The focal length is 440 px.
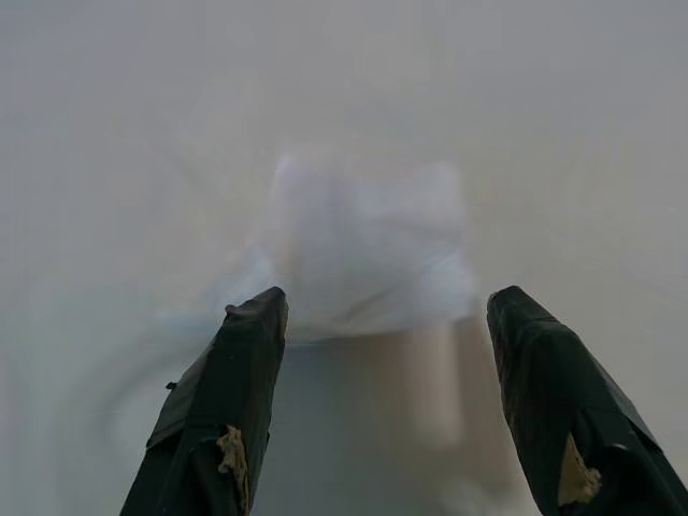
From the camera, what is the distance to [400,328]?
117 mm

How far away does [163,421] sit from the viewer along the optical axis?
0.069 metres

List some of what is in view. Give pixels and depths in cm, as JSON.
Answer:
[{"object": "wrapper", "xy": [370, 242], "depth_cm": 12.4}]

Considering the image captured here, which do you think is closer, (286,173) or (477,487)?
(477,487)

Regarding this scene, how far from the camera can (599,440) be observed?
6.1cm

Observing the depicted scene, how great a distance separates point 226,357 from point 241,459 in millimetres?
16

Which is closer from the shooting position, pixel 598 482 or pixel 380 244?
pixel 598 482

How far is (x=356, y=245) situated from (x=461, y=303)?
0.033m

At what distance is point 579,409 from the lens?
0.064 metres

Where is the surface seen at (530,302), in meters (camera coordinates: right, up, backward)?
(0.039, -0.011, -0.091)

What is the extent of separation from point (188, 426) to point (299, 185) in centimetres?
8.8

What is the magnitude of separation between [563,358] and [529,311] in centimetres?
1.6

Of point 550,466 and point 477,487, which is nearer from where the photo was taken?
point 550,466

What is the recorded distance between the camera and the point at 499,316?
0.092m

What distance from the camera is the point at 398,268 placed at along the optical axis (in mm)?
121

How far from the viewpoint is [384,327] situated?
0.118 meters

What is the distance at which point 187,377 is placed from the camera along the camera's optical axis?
7.5 cm

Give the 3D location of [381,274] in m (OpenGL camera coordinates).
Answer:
(0.010, -0.006, -0.121)
